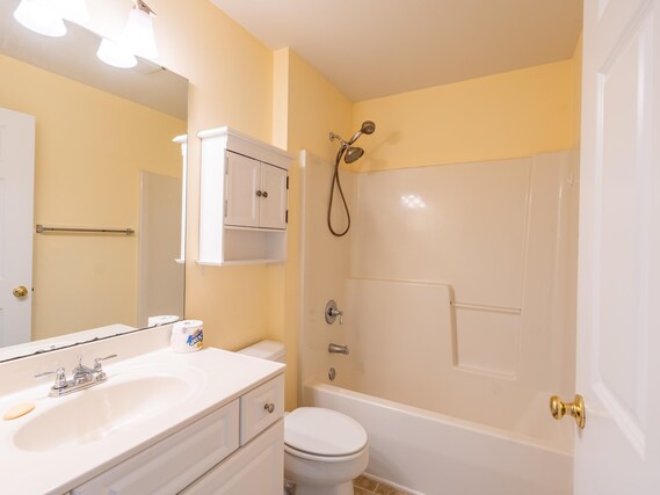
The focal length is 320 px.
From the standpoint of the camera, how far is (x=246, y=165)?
1.45m

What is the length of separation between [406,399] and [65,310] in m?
1.94

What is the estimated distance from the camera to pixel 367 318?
2321 mm

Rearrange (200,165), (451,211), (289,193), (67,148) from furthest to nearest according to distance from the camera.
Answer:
(451,211), (289,193), (200,165), (67,148)

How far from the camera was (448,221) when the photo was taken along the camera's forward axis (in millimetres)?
2175

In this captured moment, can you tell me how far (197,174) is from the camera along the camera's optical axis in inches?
55.7

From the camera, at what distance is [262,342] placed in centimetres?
177

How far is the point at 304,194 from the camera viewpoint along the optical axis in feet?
6.20

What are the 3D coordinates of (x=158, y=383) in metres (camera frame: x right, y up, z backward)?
(-0.56, -0.44, -1.04)

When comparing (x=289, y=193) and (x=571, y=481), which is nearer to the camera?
(x=571, y=481)

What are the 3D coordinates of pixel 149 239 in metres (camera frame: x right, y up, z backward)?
(-0.71, 0.03, -1.25)

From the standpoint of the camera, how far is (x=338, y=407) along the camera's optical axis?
172cm

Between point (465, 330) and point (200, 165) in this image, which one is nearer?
point (200, 165)

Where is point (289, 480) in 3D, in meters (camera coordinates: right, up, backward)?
(-0.17, -0.99, -1.36)

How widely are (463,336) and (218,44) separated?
2.17m

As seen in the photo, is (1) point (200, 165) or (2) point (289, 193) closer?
(1) point (200, 165)

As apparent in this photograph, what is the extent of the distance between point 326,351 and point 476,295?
1050 millimetres

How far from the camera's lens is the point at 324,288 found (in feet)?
6.94

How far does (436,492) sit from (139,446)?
1.41 m

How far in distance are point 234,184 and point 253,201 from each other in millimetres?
131

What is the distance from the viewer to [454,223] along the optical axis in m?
2.15

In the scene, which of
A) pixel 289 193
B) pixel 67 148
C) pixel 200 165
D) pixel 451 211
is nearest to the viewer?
pixel 67 148

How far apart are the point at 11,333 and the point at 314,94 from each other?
6.13 ft
